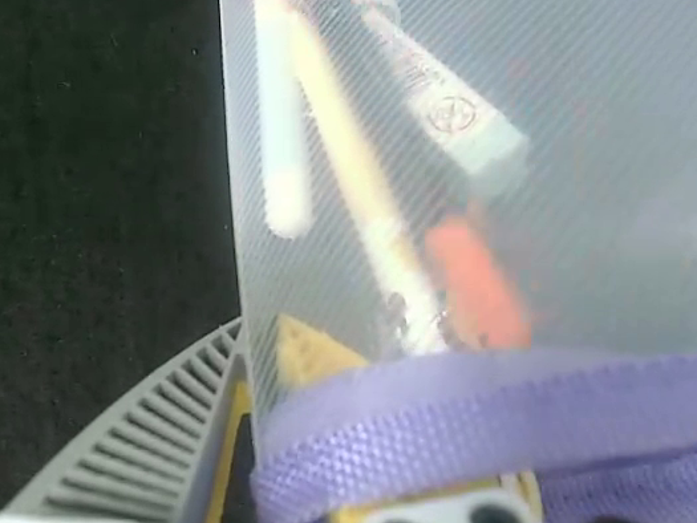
Estimate how far from the lens point (x=4, y=426) is.
A) 25.7 cm
B) 17.6 cm
=> A)
Tell me which of point (x=150, y=410) and point (x=154, y=140) is more distant from the lens.
A) point (x=154, y=140)
B) point (x=150, y=410)
=> A)
Tell me the distance between point (x=4, y=426) and point (x=217, y=97).
A) 16.8 cm
B) 26.8 cm
C) 10.6 cm
D) 42.7 cm
=> A)
How far away does point (x=117, y=104) sit from the point where this was shot?
A) 96.2 cm
B) 46.6 cm
C) 22.6 cm
=> C)
Tell me if point (x=102, y=40) is beyond 10 cm from the camera.
A) Yes
B) No
=> A)
What's the distance to point (x=181, y=199) from the camera position?
A) 23.6 cm
B) 39.8 cm
C) 67.0 cm
D) 113.0 cm
=> A)
